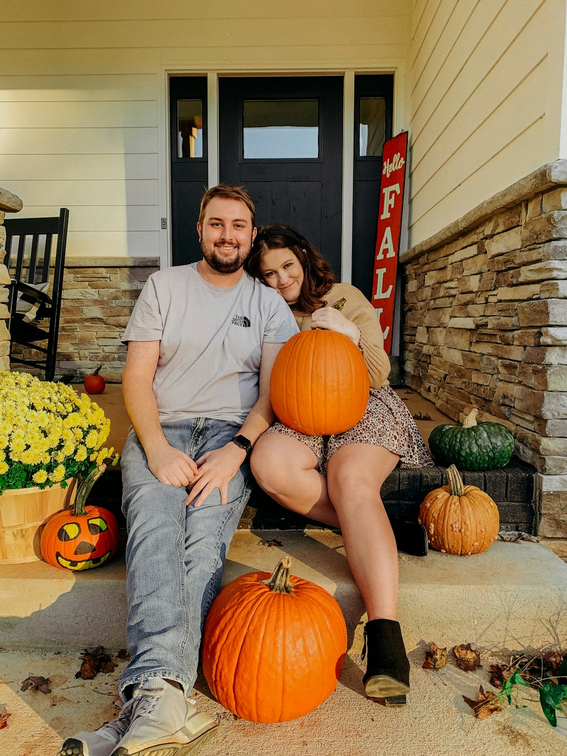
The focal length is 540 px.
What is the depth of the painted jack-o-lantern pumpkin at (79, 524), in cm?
176.2
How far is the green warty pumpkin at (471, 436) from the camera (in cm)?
205.3
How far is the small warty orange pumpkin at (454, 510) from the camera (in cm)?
185.4
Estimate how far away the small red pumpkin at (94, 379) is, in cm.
405.1
